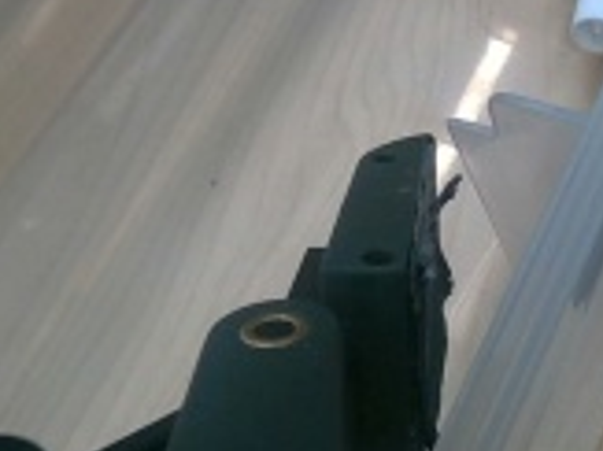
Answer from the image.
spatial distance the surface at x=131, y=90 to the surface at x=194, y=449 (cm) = 19.4
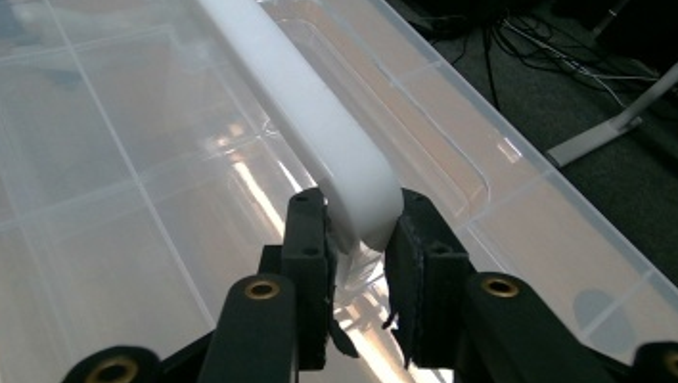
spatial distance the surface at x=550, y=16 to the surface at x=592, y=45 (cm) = 21.8
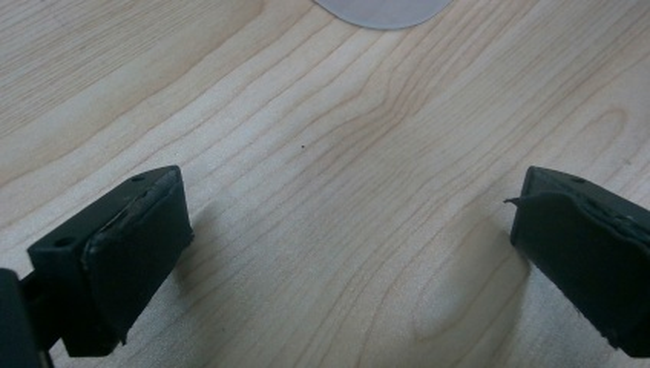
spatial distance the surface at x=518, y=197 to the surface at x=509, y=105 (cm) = 3.4
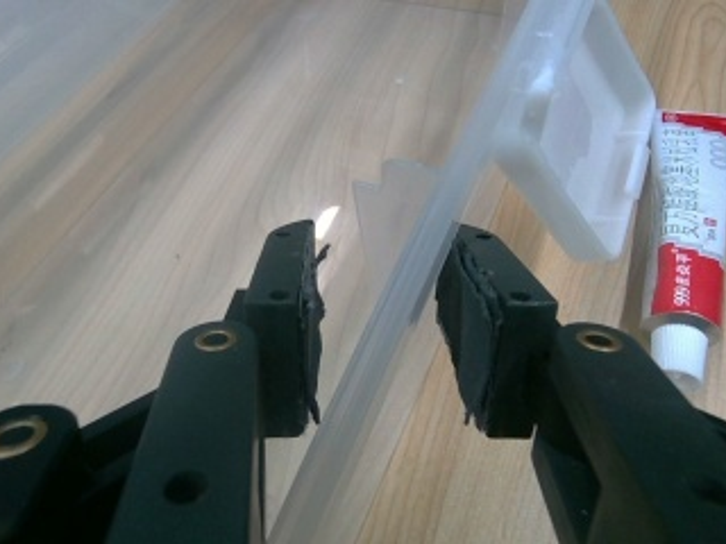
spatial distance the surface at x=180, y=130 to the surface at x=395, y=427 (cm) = 18.7
